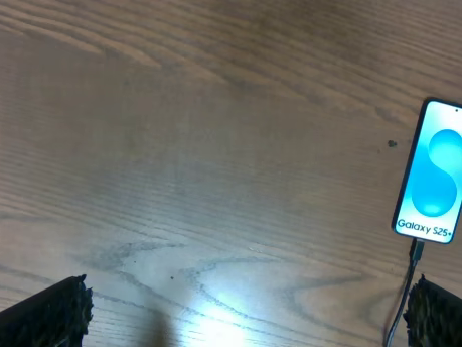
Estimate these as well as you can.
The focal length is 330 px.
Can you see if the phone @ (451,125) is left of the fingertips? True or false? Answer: False
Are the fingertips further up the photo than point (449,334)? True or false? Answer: True
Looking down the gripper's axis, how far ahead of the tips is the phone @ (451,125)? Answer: 293 mm
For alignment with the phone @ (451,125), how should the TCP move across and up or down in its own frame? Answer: 230 mm right and 34 mm down
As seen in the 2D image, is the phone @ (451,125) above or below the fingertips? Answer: Above
